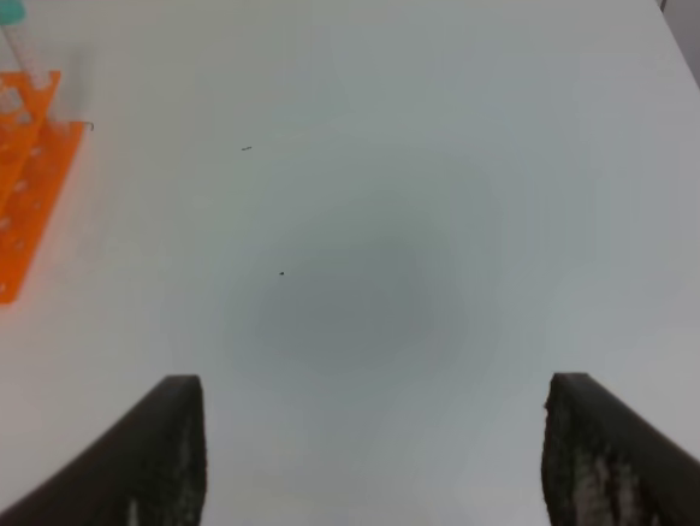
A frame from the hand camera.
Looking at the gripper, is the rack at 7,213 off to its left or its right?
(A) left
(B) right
A
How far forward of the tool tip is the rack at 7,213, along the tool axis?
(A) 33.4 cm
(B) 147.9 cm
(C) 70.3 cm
A
